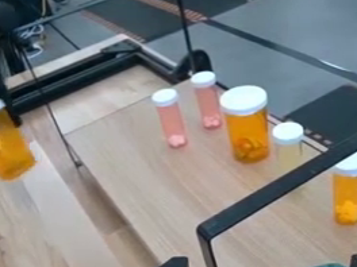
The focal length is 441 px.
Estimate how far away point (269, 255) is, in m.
0.355
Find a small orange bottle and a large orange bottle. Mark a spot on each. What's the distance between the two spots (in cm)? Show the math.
Small orange bottle: at (346, 186), depth ≈ 34.9 cm
Large orange bottle: at (245, 123), depth ≈ 41.6 cm
Offset across the image ≈ 10.0 cm
Depth offset = 41.6 - 34.9 = 6.7 cm
Total distance = √(offset across the image² + depth offset²) = √(10.0² + 6.7²) = 12.0 cm
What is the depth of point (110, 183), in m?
0.463
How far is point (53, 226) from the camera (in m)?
0.496
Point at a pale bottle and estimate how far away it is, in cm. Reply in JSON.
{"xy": [288, 141], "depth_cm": 38.1}
